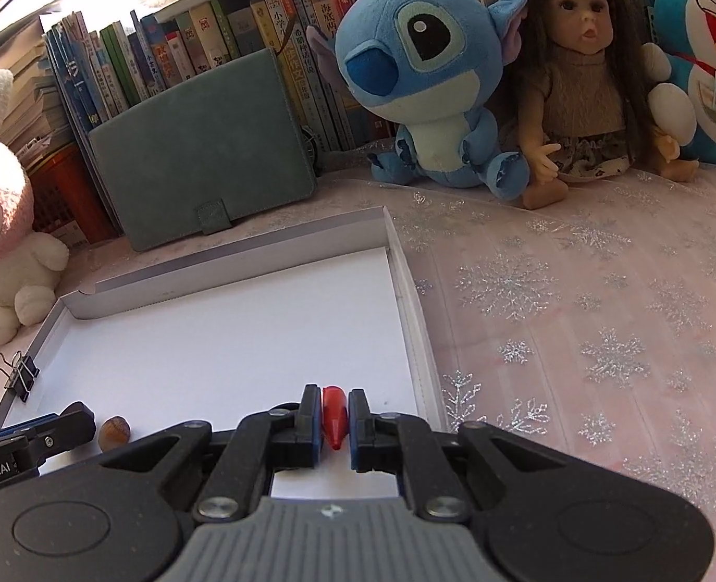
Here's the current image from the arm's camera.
The distance between the camera and the brown nut @ <114, 432> comes out to 17.6 centimetres.
The range offset of the spot at <11, 338> beyond the spot at <490, 35> is 8.9 centimetres.
The spot at <494, 45> is at a depth of 22.6 centimetres.
The spot at <608, 463> appears at a camera distance of 13.2 centimetres.
